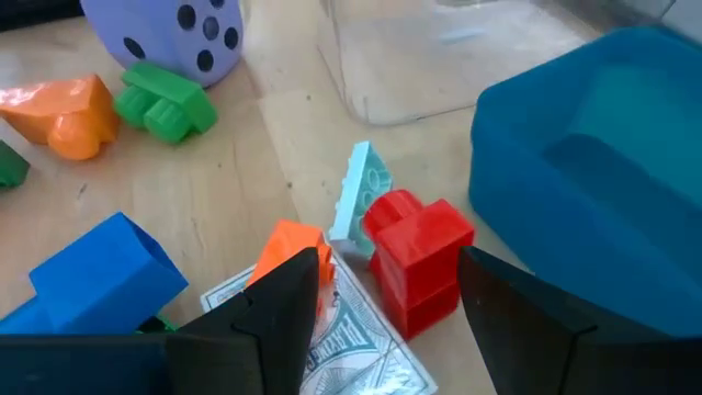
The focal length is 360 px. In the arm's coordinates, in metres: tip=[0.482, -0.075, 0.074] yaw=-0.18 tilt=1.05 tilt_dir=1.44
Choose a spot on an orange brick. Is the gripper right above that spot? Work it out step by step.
Orange brick: at (287, 237)
Spot straight below the gripper: (387, 324)
Offset right in the image: about -0.039 m
Offset up in the image: about 0.022 m
Image right, in the arm's axes = (cos(yaw), sin(yaw)) = (cos(-0.18), sin(-0.18)) = (0.984, -0.179)
Image up, in the arm's axes = (-sin(yaw), cos(yaw)) = (0.179, 0.984)
Move = offset right * image right + offset up * image up = -0.039 * (0.984, -0.179) + 0.022 * (0.179, 0.984) = (-0.034, 0.029) m
New position = tip + move = (0.482, -0.075) + (-0.034, 0.029) = (0.448, -0.046) m
Length of the move = sqrt((-0.034)^2 + 0.029^2) = 0.045 m
Lined up (within 0.02 m)? 0.045 >= 0.02, so no
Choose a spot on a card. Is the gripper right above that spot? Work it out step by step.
Card: at (329, 335)
Spot straight below the gripper: (387, 324)
Offset right in the image: about -0.025 m
Offset up in the image: about -0.004 m
Image right, in the arm's axes = (cos(yaw), sin(yaw)) = (cos(-0.18), sin(-0.18)) = (0.984, -0.179)
Image up, in the arm's axes = (-sin(yaw), cos(yaw)) = (0.179, 0.984)
Move = offset right * image right + offset up * image up = -0.025 * (0.984, -0.179) + (-0.004) * (0.179, 0.984) = (-0.025, 0.001) m
New position = tip + move = (0.482, -0.075) + (-0.025, 0.001) = (0.457, -0.074) m
Length of the move = sqrt((-0.025)^2 + 0.001^2) = 0.025 m
Lined up (within 0.02 m)? 0.025 >= 0.02, so no
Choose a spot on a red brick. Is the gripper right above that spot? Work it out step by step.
Red brick: at (417, 261)
Spot straight below the gripper: (387, 324)
Offset right in the image: about 0.010 m
Offset up in the image: about 0.004 m
Image right, in the arm's axes = (cos(yaw), sin(yaw)) = (cos(-0.18), sin(-0.18)) = (0.984, -0.179)
Image up, in the arm's axes = (-sin(yaw), cos(yaw)) = (0.179, 0.984)
Move = offset right * image right + offset up * image up = 0.010 * (0.984, -0.179) + 0.004 * (0.179, 0.984) = (0.011, 0.002) m
New position = tip + move = (0.482, -0.075) + (0.011, 0.002) = (0.493, -0.073) m
Length of the move = sqrt(0.011^2 + 0.002^2) = 0.011 m
Lined up (within 0.02 m)? 0.011 < 0.02, so yes
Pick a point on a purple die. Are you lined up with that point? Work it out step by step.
Purple die: at (179, 33)
Spot straight below the gripper: (387, 324)
Offset right in the image: about -0.131 m
Offset up in the image: about 0.184 m
Image right, in the arm's axes = (cos(yaw), sin(yaw)) = (cos(-0.18), sin(-0.18)) = (0.984, -0.179)
Image up, in the arm's axes = (-sin(yaw), cos(yaw)) = (0.179, 0.984)
Move = offset right * image right + offset up * image up = -0.131 * (0.984, -0.179) + 0.184 * (0.179, 0.984) = (-0.096, 0.205) m
New position = tip + move = (0.482, -0.075) + (-0.096, 0.205) = (0.386, 0.130) m
Length of the move = sqrt((-0.096)^2 + 0.205^2) = 0.226 m
Lined up (within 0.02 m)? 0.226 >= 0.02, so no
